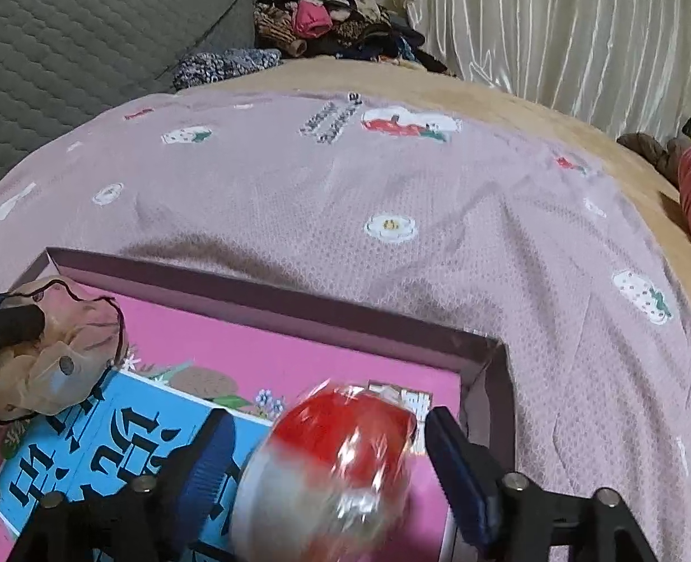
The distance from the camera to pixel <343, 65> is 100 cm.
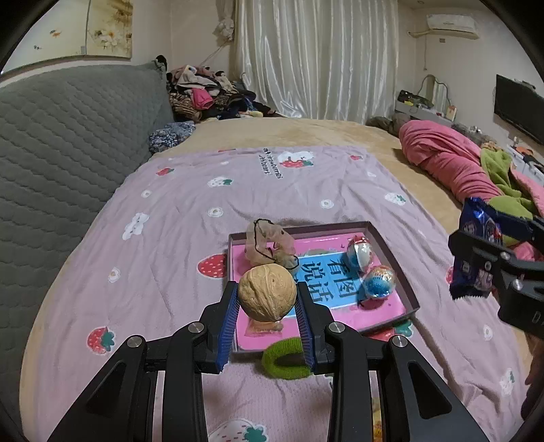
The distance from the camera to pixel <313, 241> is 42 cm.
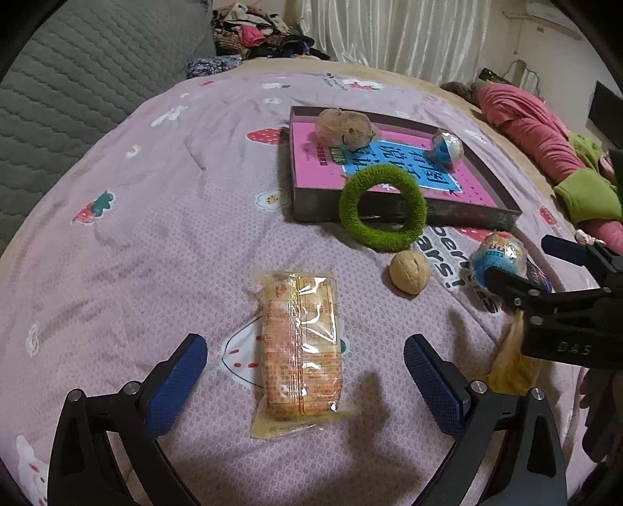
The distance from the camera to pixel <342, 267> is 18 cm.
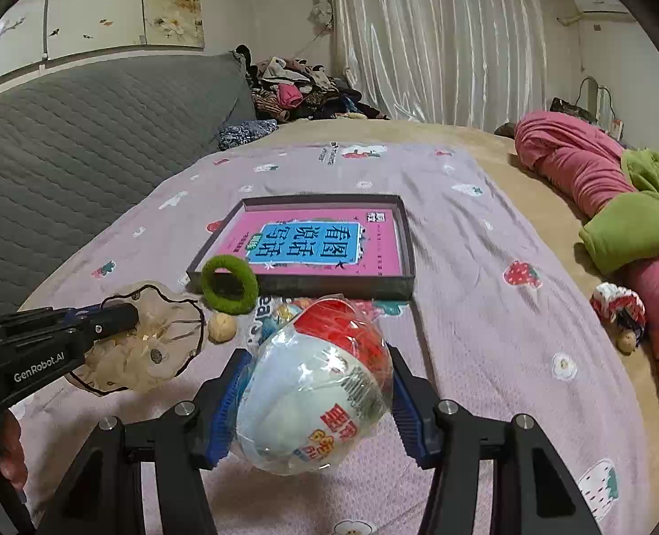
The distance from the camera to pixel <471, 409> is 19 cm.
